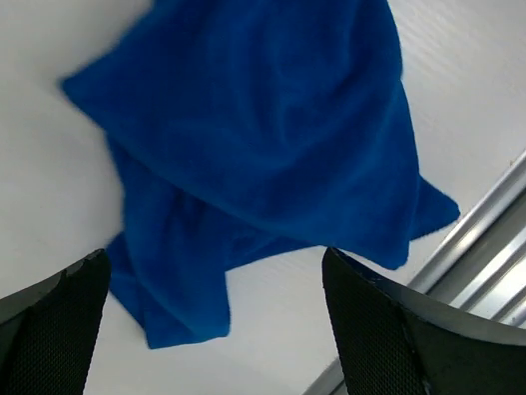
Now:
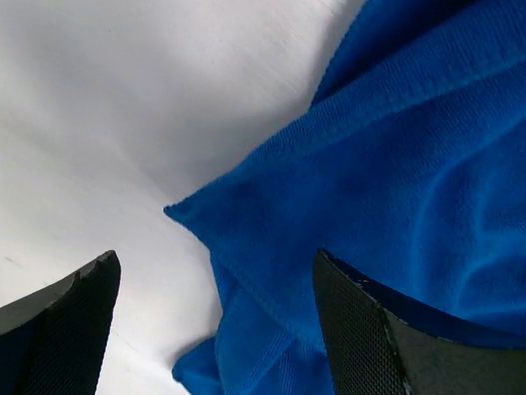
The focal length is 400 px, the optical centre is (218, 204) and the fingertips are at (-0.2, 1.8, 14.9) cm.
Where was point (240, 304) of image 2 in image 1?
[132, 174]
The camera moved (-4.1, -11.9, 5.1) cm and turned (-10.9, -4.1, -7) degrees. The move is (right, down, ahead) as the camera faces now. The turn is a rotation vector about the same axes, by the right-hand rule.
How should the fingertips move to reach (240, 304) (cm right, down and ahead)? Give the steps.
Match in image 1: (132, 174)
Lens distortion: small
Corrected for the turn = (132, 174) rotated by (10.9, 4.1, 7) degrees = (168, 88)
Shift in y = 88 − 304 = -216 px
Pixels from centre = 88 − 204 = -116 px
Depth = (focal length × move down − pixels from centre × move ahead) / shift = (400 × (-11.9) − (-116) × 5.1) / (-216) = (-4760 − (-591.6)) / (-216) = -4168.4 / (-216) = 19.3 cm
Right of the camera = (x − centre x) × depth / focal length = (240 − 218) × 19.3 / 400 = 1.1 cm
Down from the camera = (y − centre y) × depth / focal length = (304 − 204) × 19.3 / 400 = 4.8 cm
From the fingertips = (right, down, depth) − fingertips = (1.1, 4.8, 19.3) − (-0.2, 1.8, 14.9) = (1.3, 3.0, 4.4) cm
If I closed now, would that point be between the fingertips? no
